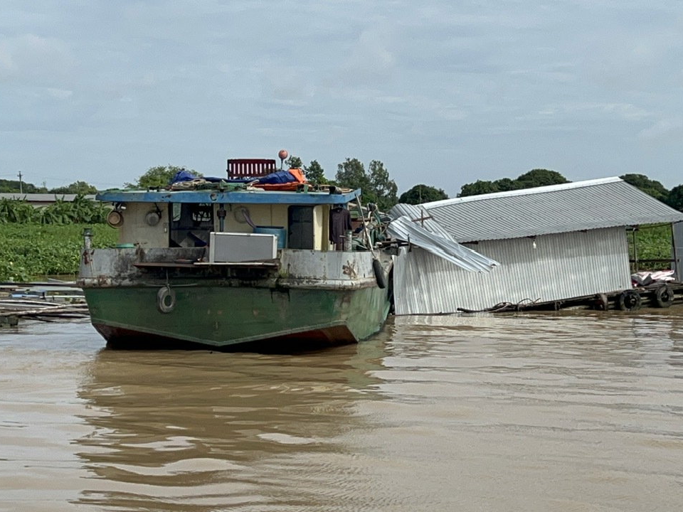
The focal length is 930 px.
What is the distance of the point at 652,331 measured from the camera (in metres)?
15.7

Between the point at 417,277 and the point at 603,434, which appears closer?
the point at 603,434

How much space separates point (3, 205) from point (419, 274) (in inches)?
1309

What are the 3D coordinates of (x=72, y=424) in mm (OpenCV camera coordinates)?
(-2106, 1321, 7259)

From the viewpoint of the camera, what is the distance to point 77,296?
1818cm

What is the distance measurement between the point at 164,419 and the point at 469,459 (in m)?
2.57

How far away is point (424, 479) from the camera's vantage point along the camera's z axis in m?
5.83

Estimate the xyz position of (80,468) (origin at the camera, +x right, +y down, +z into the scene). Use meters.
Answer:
(-1.68, 1.36, 5.95)

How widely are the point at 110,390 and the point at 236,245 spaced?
2.54 meters

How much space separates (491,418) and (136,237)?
6070mm

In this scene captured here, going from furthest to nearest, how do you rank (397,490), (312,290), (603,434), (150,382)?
(312,290) → (150,382) → (603,434) → (397,490)

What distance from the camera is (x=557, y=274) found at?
2068 cm

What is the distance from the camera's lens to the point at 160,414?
769cm

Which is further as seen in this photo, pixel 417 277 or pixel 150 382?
pixel 417 277

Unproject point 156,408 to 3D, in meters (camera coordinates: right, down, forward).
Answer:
(-1.58, 1.30, 7.93)

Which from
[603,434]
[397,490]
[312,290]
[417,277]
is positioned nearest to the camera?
[397,490]

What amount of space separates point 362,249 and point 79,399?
5980mm

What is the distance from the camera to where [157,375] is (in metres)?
9.68

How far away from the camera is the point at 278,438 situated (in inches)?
271

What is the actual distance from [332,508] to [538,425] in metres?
2.72

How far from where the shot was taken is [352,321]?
1187cm

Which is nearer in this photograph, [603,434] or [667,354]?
[603,434]

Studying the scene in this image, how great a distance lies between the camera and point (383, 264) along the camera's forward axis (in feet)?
51.8
